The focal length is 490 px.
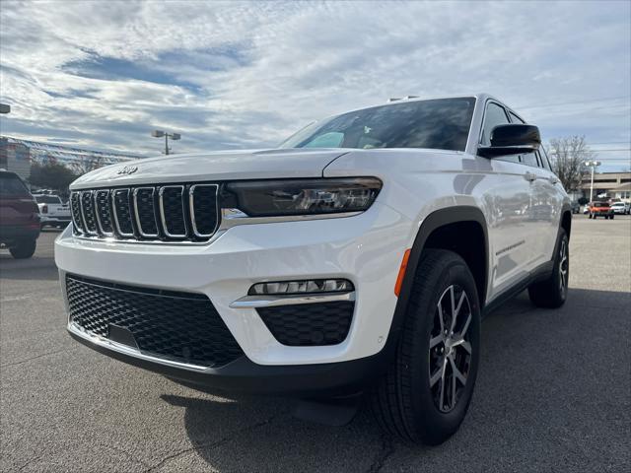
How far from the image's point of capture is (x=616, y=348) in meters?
3.69

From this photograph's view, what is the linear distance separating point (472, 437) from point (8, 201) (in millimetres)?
9731

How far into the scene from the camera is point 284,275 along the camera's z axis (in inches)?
69.3

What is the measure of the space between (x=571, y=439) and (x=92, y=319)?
2349 millimetres

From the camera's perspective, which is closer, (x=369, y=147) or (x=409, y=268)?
(x=409, y=268)

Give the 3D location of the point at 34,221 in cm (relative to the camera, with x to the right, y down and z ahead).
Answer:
(-553, -30, 970)

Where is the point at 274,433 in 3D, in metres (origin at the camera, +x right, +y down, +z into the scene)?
(-0.20, 0.95, 2.39)

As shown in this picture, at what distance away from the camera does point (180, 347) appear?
1.98 m

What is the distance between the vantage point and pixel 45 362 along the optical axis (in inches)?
136

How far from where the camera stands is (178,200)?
2.03 meters

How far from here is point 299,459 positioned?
7.07 feet

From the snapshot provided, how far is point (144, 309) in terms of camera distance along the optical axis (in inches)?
80.9

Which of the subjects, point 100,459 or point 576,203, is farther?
point 576,203

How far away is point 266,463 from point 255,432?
0.97ft

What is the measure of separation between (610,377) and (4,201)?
32.9ft

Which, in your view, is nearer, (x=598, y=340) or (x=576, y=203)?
(x=598, y=340)

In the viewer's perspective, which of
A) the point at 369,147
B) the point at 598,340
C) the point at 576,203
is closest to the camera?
the point at 369,147

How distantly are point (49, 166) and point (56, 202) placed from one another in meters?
27.4

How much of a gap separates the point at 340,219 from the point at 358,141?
1576 mm

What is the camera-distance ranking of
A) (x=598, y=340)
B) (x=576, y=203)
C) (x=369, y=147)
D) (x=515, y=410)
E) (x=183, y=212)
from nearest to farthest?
(x=183, y=212) → (x=515, y=410) → (x=369, y=147) → (x=598, y=340) → (x=576, y=203)

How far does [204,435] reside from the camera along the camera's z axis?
7.82 feet

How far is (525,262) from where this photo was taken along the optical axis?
3799mm

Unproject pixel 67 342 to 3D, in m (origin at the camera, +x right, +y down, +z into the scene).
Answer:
(-1.96, 0.84, 3.91)
